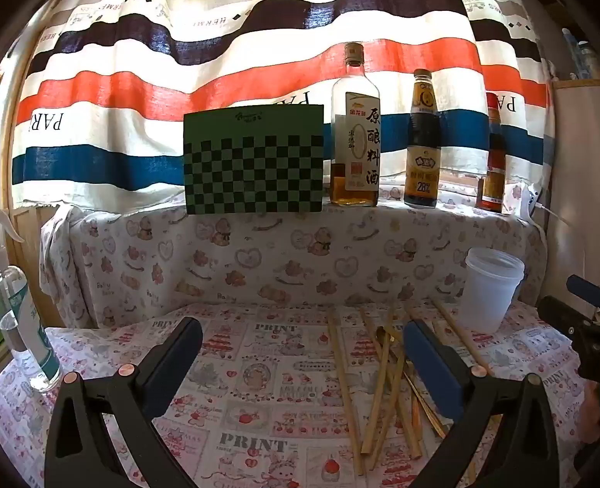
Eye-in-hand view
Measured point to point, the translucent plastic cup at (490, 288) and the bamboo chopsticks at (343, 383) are 22cm apart.
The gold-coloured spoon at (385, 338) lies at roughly 26cm from the camera.
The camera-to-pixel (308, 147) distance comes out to 26cm.
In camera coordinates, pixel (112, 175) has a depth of 28cm.
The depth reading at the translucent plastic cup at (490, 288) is 23cm.
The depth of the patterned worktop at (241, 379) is 20cm.
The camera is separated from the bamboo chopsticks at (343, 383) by 20cm.
